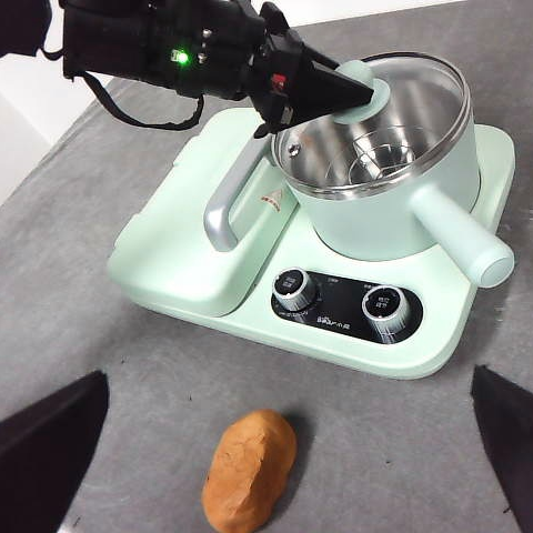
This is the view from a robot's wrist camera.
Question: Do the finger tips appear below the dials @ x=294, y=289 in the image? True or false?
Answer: True

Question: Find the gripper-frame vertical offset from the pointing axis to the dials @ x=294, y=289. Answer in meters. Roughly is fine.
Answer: 0.10 m down

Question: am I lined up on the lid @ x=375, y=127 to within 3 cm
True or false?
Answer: False

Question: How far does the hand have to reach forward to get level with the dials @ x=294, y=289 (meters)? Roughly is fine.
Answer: 0.27 m

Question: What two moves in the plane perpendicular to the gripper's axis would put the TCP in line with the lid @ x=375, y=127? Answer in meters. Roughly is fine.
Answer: 0.07 m right and 0.03 m up

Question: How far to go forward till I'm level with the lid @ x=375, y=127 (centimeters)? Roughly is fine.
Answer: 31 cm

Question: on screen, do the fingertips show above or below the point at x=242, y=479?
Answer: Above

